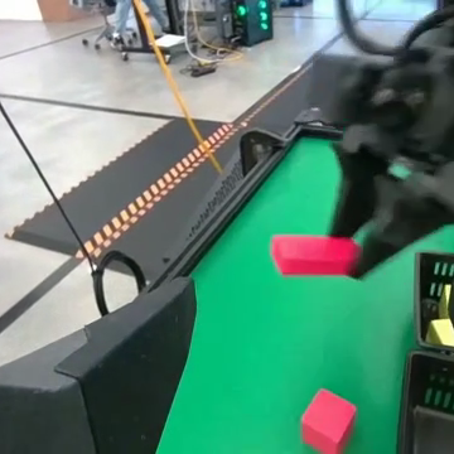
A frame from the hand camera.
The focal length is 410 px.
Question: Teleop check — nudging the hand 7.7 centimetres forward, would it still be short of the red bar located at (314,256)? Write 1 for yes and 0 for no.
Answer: 1

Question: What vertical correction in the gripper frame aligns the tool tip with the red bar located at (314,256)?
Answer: down: 5.5 centimetres

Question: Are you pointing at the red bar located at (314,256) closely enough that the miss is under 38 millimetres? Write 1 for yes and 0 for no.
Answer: 0

